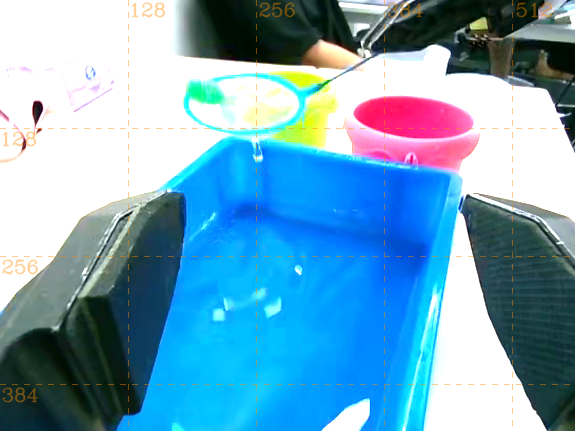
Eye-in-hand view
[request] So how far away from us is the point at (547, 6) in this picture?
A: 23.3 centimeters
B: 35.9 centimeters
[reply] A
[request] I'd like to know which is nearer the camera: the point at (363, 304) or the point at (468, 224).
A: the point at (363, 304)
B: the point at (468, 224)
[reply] B
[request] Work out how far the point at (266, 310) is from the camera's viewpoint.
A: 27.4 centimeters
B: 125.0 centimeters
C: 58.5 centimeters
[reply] A
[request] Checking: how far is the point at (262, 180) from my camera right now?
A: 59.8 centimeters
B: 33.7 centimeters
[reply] B
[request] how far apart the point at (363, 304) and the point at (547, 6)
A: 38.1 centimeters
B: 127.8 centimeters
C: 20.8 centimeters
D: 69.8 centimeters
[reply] C
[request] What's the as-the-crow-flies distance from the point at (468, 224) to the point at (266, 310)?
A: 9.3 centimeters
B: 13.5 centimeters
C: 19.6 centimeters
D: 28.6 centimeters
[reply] C
